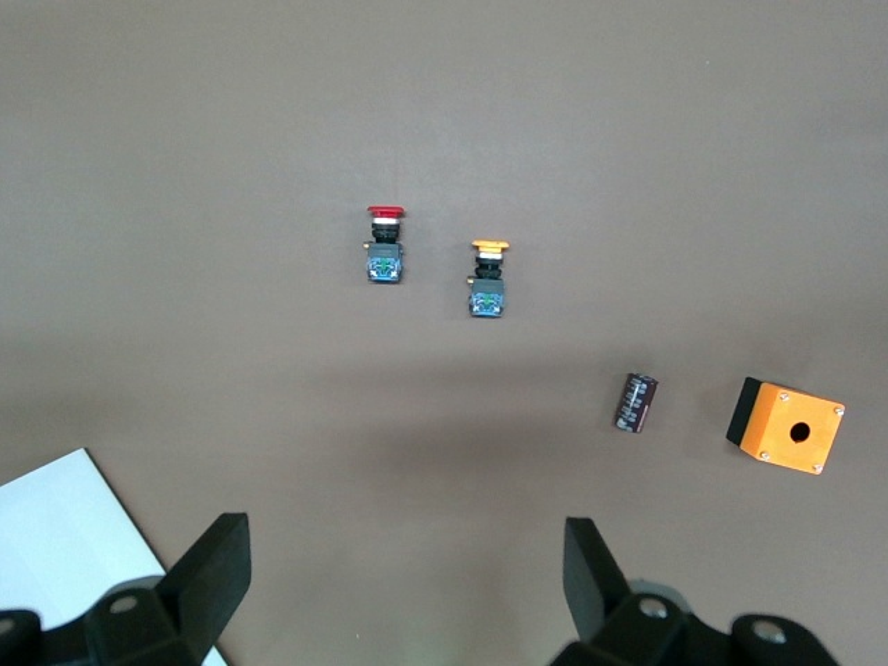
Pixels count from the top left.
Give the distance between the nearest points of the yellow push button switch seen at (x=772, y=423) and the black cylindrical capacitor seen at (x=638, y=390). 101 millimetres
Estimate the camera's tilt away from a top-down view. 8 deg
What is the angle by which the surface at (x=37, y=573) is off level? 89 deg
